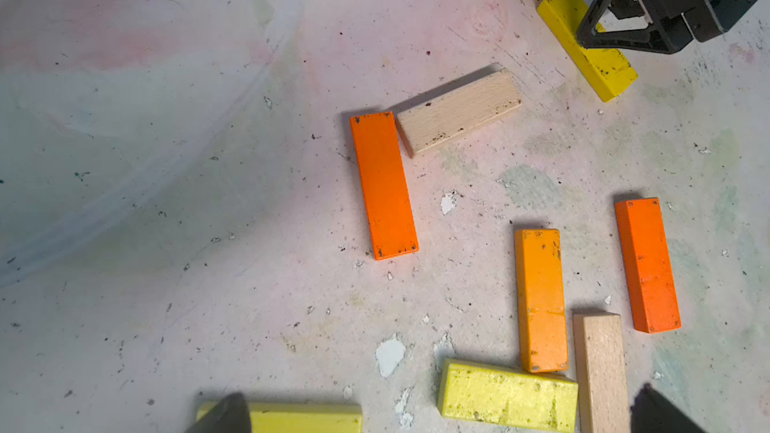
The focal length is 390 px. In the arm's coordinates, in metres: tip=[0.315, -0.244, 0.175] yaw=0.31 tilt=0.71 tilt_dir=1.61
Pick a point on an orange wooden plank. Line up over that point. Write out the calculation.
Orange wooden plank: at (655, 307)
Going straight down, the gripper lands at: (384, 311)
Error right in the image ≈ 0.189 m
Error up in the image ≈ -0.002 m
Image right, in the arm's axes = (cos(yaw), sin(yaw)) = (cos(0.31), sin(0.31)) = (0.952, 0.305)
Image up, in the arm's axes = (-sin(yaw), cos(yaw)) = (-0.305, 0.952)
Move = error right * image right + error up * image up = 0.189 * (0.952, 0.305) + (-0.002) * (-0.305, 0.952) = (0.181, 0.056) m
New position = tip + move = (0.315, -0.244) + (0.181, 0.056) = (0.496, -0.188) m
Distance to move = sqrt(0.181^2 + 0.056^2) = 0.189 m
Lined up already (within 0.02 m)? 0.189 >= 0.02, so no
